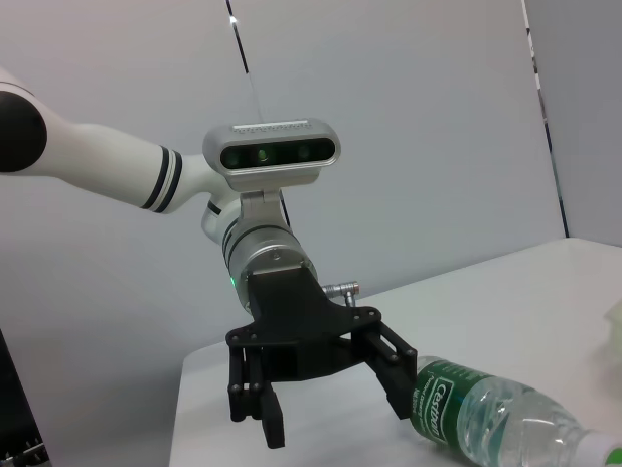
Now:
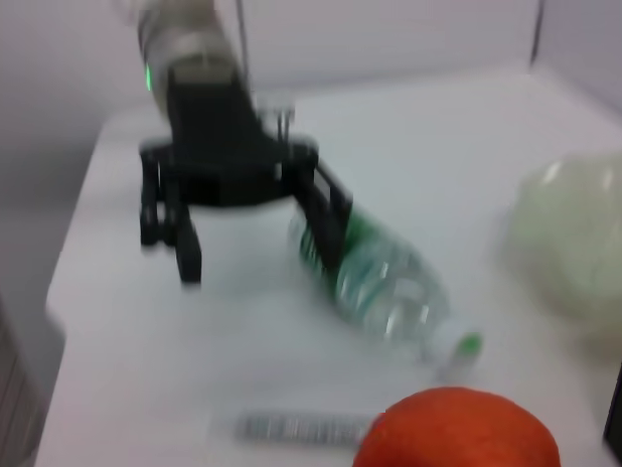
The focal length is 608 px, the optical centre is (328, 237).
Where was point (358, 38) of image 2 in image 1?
[402, 234]
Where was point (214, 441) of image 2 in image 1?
out of view
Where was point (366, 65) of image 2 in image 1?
[414, 256]
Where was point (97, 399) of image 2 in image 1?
out of view
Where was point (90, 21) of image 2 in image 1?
[166, 264]
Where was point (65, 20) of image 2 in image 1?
[145, 267]
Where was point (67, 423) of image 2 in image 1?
out of view
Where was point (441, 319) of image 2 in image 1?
[578, 440]
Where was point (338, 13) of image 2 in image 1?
[380, 216]
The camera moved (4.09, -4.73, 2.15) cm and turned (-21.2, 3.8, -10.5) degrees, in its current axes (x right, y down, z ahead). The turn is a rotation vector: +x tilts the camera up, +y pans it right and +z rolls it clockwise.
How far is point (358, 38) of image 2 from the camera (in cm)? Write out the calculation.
In image 1: (402, 234)
Lens distortion: small
Corrected for the turn = (402, 234) rotated by (21.2, -3.8, 10.5) degrees = (386, 11)
Shift in x = 386 − 358 = 28 px
Pixels from centre = 386 − 328 = 58 px
Depth = (focal length × move right − pixels from centre × move ahead) / shift = (608 × 4.09 − 58 × 2.15) / 28 = (2486.72 − 124.7) / 28 = 2362.02 / 28 = 84.4 cm
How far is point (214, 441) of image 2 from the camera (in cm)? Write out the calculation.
In image 1: out of view, so can't triangulate
Estimated depth ≈ 35.0 cm
